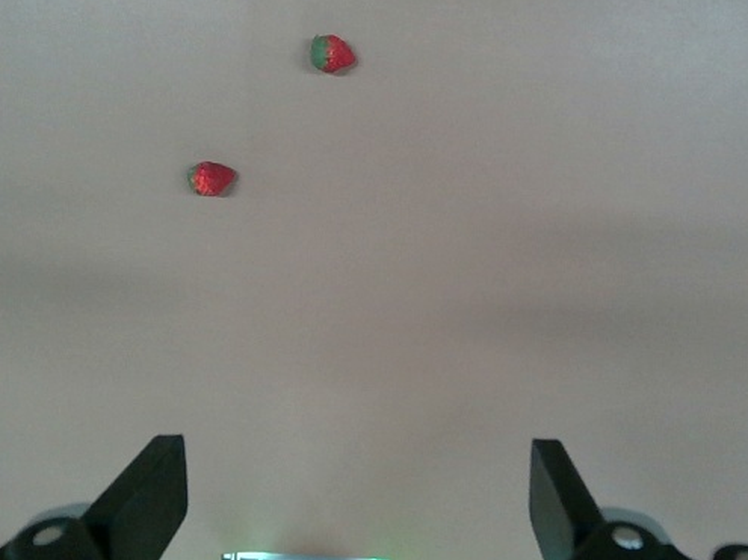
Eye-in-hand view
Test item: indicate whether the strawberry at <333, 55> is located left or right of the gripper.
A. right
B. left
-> B
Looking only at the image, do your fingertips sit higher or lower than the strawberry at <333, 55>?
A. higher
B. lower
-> B
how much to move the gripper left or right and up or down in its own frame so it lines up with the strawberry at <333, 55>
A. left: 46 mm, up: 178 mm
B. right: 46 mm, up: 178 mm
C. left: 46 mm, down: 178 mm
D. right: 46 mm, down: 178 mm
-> A
